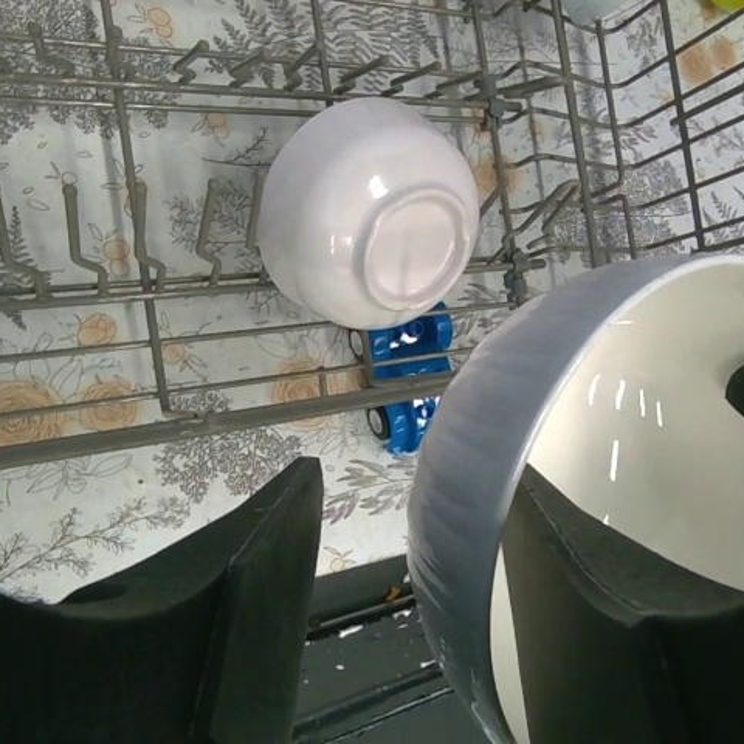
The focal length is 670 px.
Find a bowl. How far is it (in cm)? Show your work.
Location: (368, 228)
Edges: (316, 311), (422, 116)
Apparent span = √((422 − 316)² + (311 − 116)²) = 222 px
Actual span ≈ 10.0 cm
Distance = focal length × actual span ÷ apparent span = 670 × 10.0 ÷ 222 = 30.2 cm
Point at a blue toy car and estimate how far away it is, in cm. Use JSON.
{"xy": [422, 337], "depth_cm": 40.6}
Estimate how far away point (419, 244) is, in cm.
30.3
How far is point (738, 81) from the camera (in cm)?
58.9
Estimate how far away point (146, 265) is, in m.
0.36
